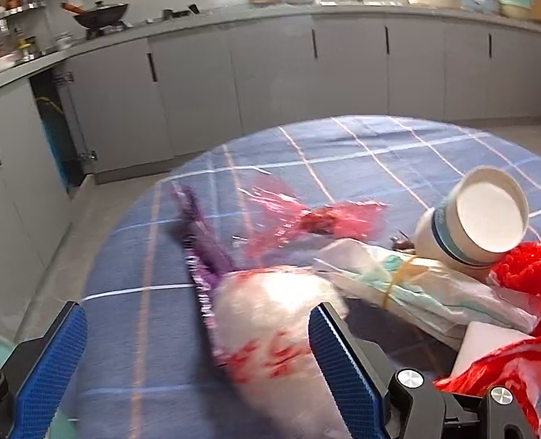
How far away from the viewer does the paper cup at column 475, row 224 sit? [cm] No need to be exact.

18cm

I want to know how far the spot at pixel column 237, row 355 is from the camera. [cm] No need to be exact.

15cm

Identify whichever of the spot at pixel column 118, row 200 and the spot at pixel column 60, row 350 lies farther from the camera.

the spot at pixel column 118, row 200

